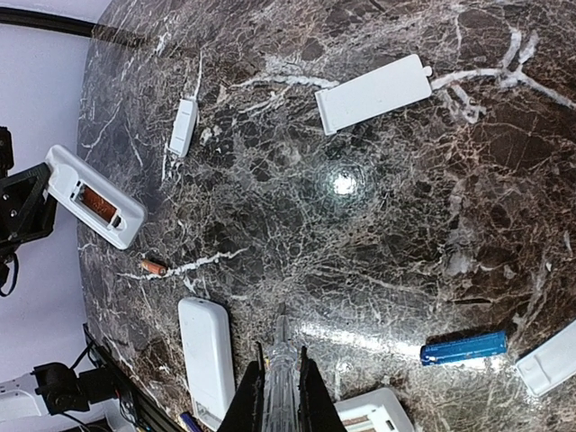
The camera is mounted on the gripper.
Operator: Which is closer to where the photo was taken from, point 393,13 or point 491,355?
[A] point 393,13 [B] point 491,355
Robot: B
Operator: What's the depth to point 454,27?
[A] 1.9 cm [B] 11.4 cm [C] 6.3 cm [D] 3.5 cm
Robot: B
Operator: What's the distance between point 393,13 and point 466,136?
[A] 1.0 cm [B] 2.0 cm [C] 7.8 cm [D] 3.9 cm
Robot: C
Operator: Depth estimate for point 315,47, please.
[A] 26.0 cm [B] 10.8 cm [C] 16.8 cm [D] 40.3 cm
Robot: C
